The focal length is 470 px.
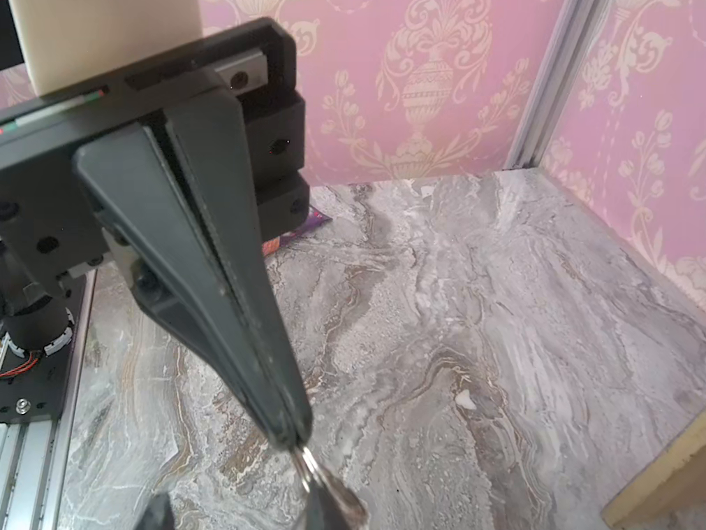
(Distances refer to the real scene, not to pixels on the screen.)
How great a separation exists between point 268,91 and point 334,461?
1.200ft

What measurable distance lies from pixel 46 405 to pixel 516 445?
0.448m

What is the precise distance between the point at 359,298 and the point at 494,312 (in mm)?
155

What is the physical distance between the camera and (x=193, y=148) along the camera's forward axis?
0.366 feet

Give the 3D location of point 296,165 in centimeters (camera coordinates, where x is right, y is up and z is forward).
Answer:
(-2.1, 3.3, 16.7)

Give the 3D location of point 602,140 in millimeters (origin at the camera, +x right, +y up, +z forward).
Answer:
(352, 176, 802)

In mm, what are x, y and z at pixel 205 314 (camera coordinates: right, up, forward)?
(-33, -10, 101)

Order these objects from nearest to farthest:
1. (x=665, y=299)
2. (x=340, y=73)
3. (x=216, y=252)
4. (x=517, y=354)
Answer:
(x=216, y=252) < (x=517, y=354) < (x=665, y=299) < (x=340, y=73)

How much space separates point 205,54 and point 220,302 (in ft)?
0.246

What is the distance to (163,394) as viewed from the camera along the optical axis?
0.451 meters

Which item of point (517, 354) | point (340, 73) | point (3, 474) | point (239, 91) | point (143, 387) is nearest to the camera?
point (239, 91)

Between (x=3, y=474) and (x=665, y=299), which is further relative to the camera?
(x=665, y=299)

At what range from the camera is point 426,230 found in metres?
0.711

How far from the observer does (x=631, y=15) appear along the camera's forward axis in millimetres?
736

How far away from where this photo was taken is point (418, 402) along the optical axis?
1.651 ft

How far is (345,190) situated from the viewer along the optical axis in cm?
76.0

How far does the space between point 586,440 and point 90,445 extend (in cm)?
46.3

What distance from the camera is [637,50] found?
0.734m

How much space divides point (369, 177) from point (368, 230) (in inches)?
8.04

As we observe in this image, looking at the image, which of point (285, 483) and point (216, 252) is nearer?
point (216, 252)

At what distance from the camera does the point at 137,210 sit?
103 mm

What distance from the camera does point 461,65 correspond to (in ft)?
2.593

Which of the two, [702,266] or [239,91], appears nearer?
[239,91]
